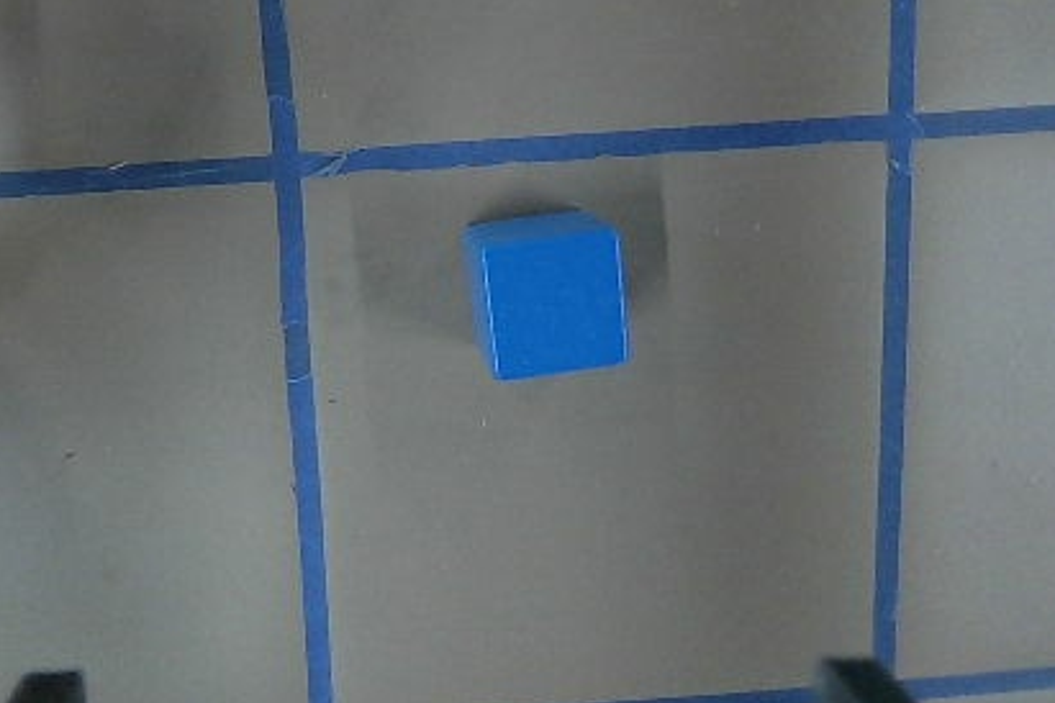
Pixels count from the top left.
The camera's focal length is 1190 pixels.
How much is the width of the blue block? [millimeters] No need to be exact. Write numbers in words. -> fifty-three millimetres
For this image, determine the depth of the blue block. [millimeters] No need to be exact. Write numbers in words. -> four hundred fourteen millimetres
